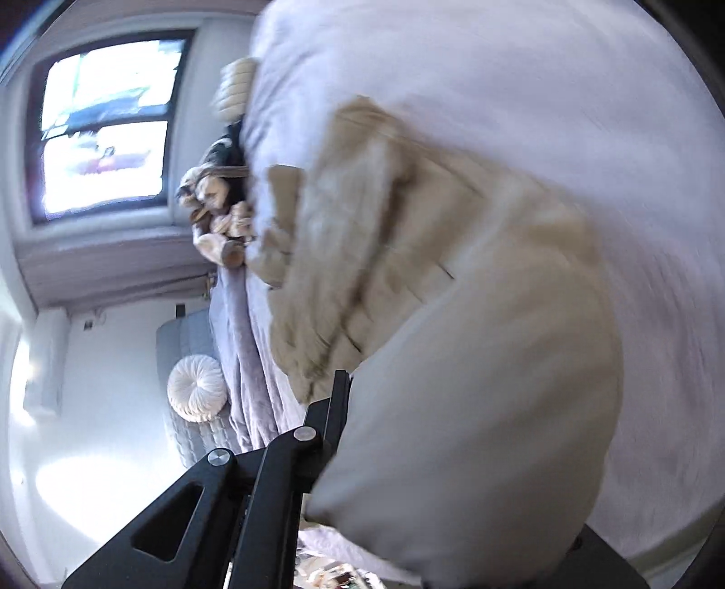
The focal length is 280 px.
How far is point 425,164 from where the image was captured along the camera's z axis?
188 mm

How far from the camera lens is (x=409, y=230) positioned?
21.6 centimetres

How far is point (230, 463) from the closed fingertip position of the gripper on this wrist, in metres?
0.073

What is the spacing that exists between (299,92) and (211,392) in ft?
4.402

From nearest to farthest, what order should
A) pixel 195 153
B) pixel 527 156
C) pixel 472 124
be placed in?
pixel 527 156, pixel 472 124, pixel 195 153

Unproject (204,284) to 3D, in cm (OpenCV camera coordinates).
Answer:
(-128.8, -19.9, 211.6)

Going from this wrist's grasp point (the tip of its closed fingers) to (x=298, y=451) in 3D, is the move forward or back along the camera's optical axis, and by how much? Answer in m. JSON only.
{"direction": "back", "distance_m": 0.057}

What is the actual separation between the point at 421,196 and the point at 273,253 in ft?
1.039

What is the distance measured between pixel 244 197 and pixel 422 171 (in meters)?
0.795

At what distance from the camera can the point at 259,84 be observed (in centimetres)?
62.2

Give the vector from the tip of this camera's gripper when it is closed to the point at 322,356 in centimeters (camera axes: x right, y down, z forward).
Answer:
(-5.0, 3.5, 27.6)

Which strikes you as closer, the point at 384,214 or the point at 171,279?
the point at 384,214

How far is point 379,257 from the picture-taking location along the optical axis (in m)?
0.262

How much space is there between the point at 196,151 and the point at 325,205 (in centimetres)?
164.4

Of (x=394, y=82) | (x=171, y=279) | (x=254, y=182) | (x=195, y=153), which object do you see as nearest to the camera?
(x=394, y=82)

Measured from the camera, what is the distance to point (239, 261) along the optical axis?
0.895m

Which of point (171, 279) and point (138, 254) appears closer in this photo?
point (138, 254)

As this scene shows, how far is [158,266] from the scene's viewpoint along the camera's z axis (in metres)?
1.713

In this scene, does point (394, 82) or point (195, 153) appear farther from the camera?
point (195, 153)

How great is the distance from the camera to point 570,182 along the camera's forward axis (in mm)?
123

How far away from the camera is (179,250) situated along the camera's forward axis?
1713 millimetres

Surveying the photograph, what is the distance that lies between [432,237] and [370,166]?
11.1 centimetres

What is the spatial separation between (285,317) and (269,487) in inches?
17.26

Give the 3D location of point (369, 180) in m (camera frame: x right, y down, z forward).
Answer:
(0.014, -0.126, 0.256)

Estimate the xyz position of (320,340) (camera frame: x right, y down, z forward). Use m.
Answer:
(-0.050, 0.047, 0.394)

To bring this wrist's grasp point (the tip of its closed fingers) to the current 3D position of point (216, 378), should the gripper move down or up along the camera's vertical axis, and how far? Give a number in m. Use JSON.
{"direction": "down", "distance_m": 0.331}

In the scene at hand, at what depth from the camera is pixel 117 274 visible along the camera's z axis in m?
1.504
